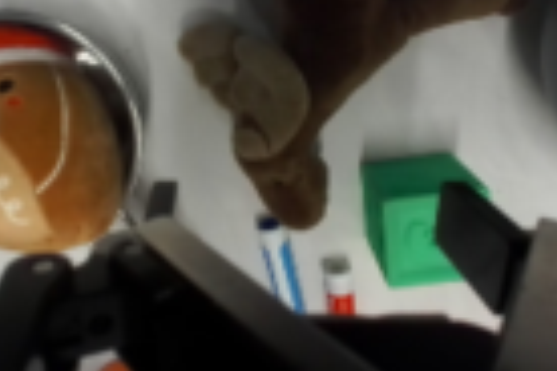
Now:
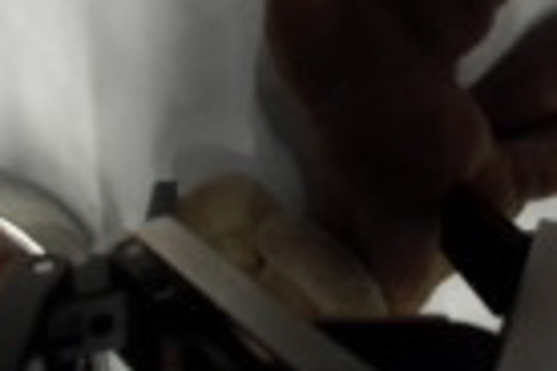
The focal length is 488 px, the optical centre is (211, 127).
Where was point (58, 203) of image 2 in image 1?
[104, 46]
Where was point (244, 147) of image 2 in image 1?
[232, 6]
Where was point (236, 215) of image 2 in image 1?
[224, 38]
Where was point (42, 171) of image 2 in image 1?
[94, 23]
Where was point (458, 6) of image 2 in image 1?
out of view
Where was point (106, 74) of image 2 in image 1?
out of view
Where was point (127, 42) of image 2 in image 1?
out of view
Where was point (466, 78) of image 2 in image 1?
out of view
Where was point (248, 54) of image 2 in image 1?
out of view
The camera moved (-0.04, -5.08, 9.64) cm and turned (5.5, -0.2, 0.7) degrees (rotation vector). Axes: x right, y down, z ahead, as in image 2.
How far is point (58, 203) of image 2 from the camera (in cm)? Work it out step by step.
Same point in image 1: (104, 46)
Lens distortion: small
Corrected for the turn = (104, 46) rotated by (-5.5, 0.2, -0.7) degrees = (106, 95)
Shift in y = 95 − 203 = -108 px
Pixels from centre = 95 − 127 = -32 px
Depth = (focal length × move down − pixels from centre × move ahead) ÷ shift = (488 × (-5.08) − (-32) × 9.64) ÷ (-108) = (-2479.04 − (-308.48)) ÷ (-108) = -2170.56 ÷ (-108) = 20.1 cm
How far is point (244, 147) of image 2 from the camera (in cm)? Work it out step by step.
Same point in image 1: (232, 6)
Lens distortion: small
Corrected for the turn = (232, 6) rotated by (-5.5, 0.2, -0.7) degrees = (232, 54)
Shift in y = 54 − 147 = -93 px
Pixels from centre = 54 − 127 = -73 px
Depth = (focal length × move down − pixels from centre × move ahead) ÷ shift = (488 × (-5.08) − (-73) × 9.64) ÷ (-93) = (-2479.04 − (-703.72)) ÷ (-93) = -1775.32 ÷ (-93) = 19.1 cm
